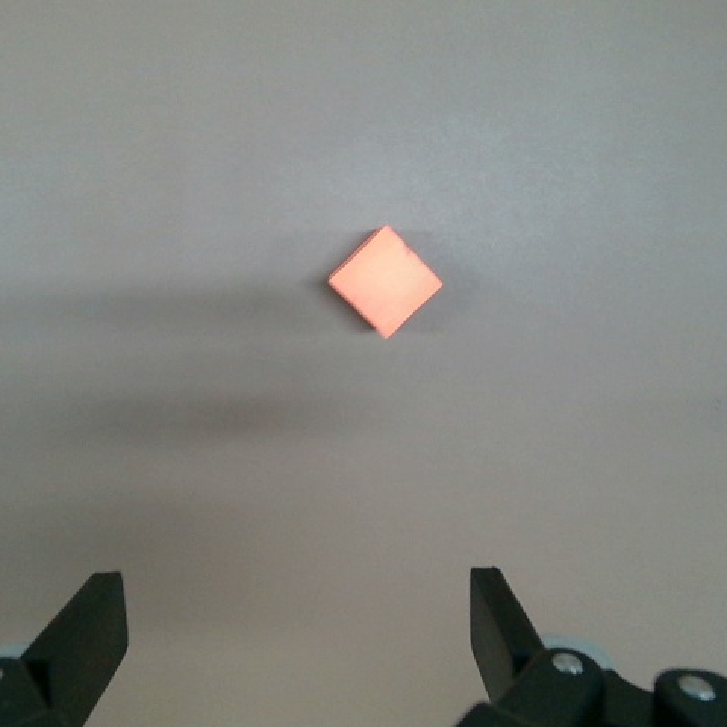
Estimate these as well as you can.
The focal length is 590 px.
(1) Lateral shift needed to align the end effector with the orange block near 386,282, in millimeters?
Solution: Should be 52 millimeters right.
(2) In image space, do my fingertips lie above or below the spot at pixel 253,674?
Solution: In the image, the fingertips are above the spot at pixel 253,674.
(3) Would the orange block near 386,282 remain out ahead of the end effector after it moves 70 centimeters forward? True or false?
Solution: false
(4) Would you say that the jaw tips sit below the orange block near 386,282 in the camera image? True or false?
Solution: True.
